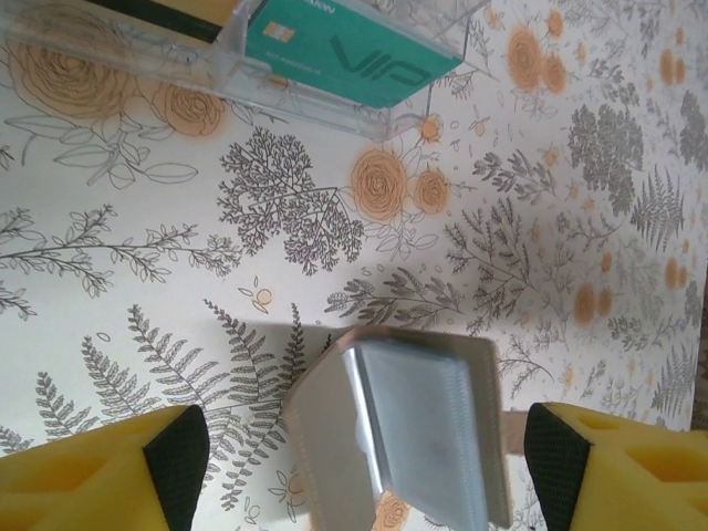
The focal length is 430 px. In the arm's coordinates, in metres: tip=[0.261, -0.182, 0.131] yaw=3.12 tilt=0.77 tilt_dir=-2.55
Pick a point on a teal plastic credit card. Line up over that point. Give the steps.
Teal plastic credit card: at (354, 50)
Spot straight below the gripper: (196, 339)
Error right in the image ~ 0.056 m
Error up in the image ~ 0.123 m
Image right, in the arm's axes = (cos(yaw), sin(yaw)) = (cos(3.12), sin(3.12)) = (-1.000, 0.022)
Image up, in the arm's axes = (-sin(yaw), cos(yaw)) = (-0.022, -1.000)
Move = error right * image right + error up * image up = 0.056 * (-1.000, 0.022) + 0.123 * (-0.022, -1.000) = (-0.059, -0.122) m
Target = tip + move = (0.261, -0.182) + (-0.059, -0.122) = (0.202, -0.304) m
Distance to move = sqrt((-0.059)**2 + (-0.122)**2) = 0.136 m
Lined up already (within 0.02 m)? 0.136 >= 0.02, so no
